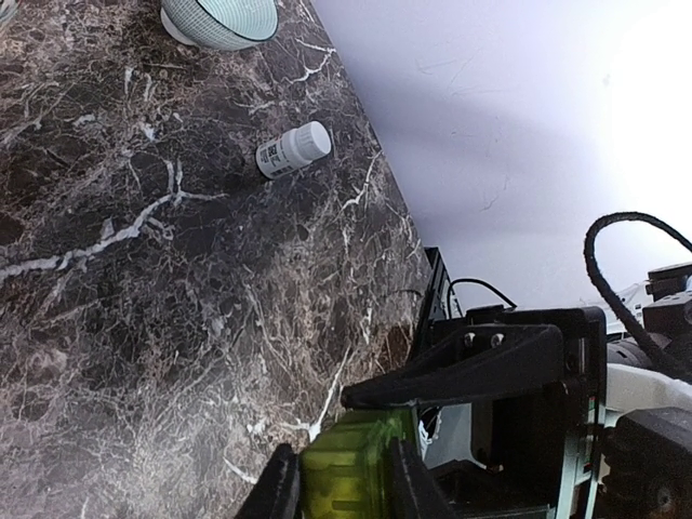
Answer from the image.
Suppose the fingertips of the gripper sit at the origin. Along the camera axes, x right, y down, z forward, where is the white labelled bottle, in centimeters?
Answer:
(-2.8, -14.4, 18.7)
